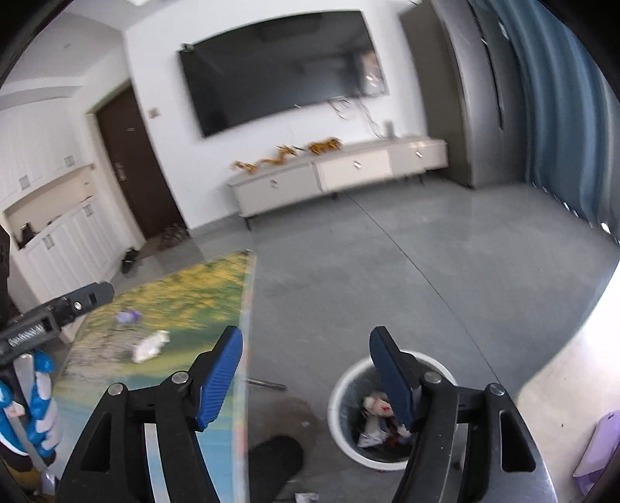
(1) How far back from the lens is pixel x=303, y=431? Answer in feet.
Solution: 1.9 feet
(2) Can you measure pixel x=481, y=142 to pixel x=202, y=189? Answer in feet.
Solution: 7.8 feet
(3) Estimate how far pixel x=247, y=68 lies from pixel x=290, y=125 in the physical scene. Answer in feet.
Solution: 2.1 feet
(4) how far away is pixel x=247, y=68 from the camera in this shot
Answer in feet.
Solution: 4.3 feet
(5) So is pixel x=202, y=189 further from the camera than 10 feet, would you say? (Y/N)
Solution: N
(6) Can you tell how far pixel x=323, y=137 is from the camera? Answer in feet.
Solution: 5.8 feet
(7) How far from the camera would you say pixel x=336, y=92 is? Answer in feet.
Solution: 5.0 feet
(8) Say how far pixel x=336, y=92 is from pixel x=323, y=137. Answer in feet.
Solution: 1.4 feet
